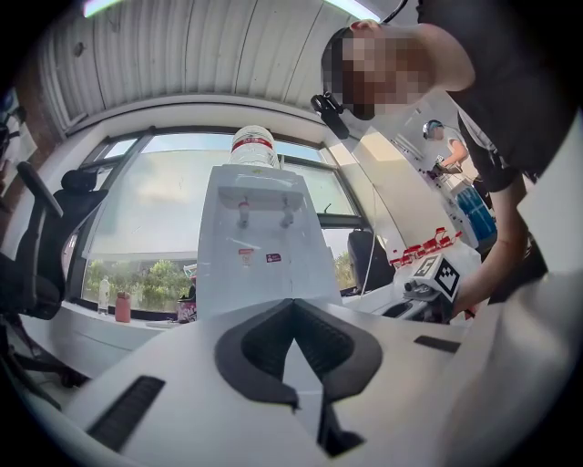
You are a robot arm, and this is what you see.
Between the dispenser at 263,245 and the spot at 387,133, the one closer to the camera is the dispenser at 263,245.
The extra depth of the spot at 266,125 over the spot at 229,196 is 50.8 in.
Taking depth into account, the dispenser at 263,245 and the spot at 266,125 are 80.3 in apart.
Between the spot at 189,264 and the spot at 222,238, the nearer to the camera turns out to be the spot at 222,238.
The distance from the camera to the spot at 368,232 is 42.3 in.
